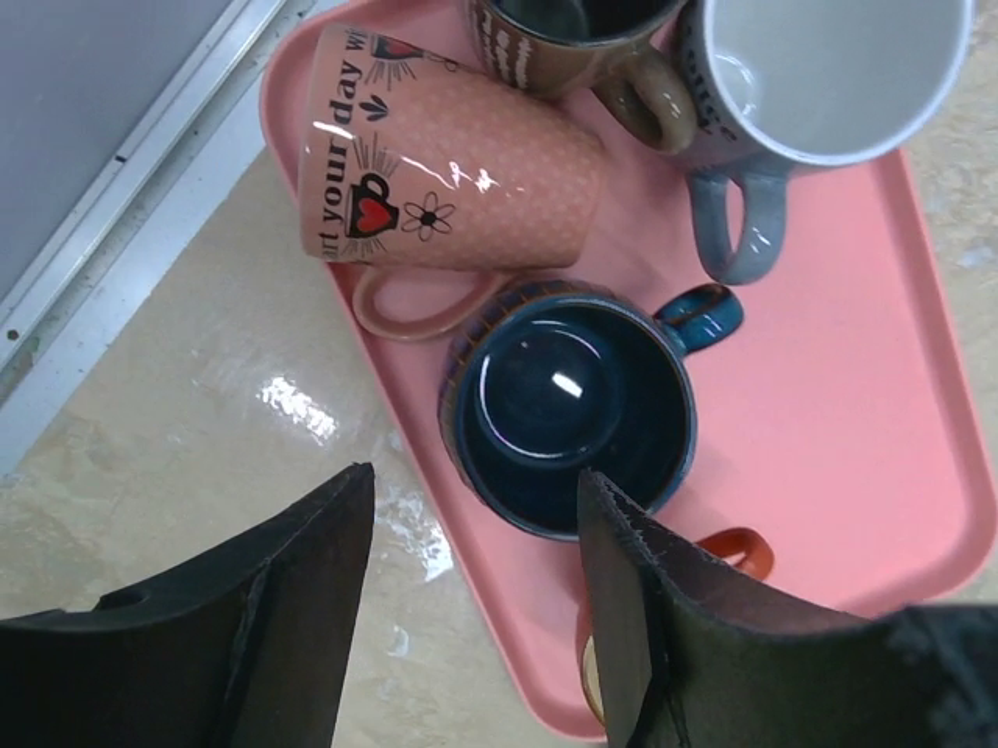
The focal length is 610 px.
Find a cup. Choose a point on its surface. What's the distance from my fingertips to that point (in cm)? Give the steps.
Where the fingertips would meet: at (475, 479), depth ≈ 14.8 cm
Cup: at (566, 381), depth ≈ 23.8 cm
Ahead = object depth - fingertip depth = 23.8 - 14.8 = 9.0 cm
Right of the fingertips ≈ 3.1 cm
Down from the fingertips ≈ -2.4 cm
Total distance = sqrt(ahead^2 + right^2 + down^2) = sqrt(9.0^2 + 3.1^2 + (-2.4)^2) = 9.8 cm
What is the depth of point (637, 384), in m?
0.22
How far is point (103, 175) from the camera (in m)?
0.24
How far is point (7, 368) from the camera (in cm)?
24.7
